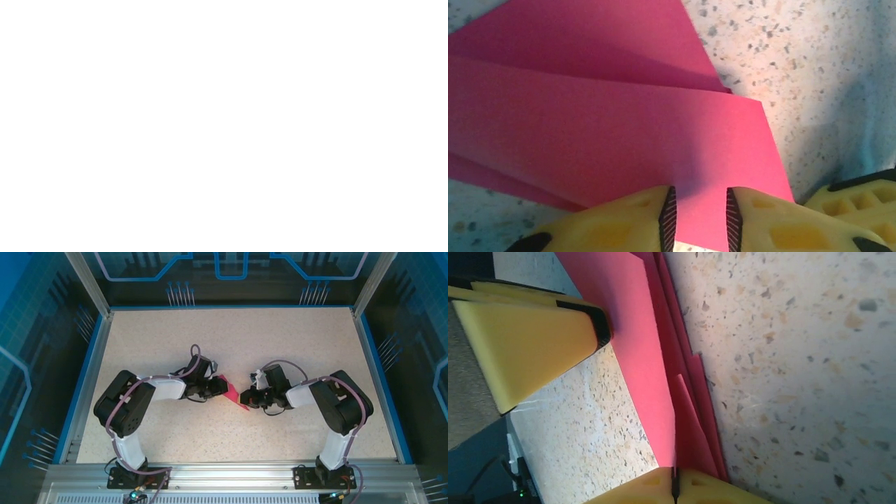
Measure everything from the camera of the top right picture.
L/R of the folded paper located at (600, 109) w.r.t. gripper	left
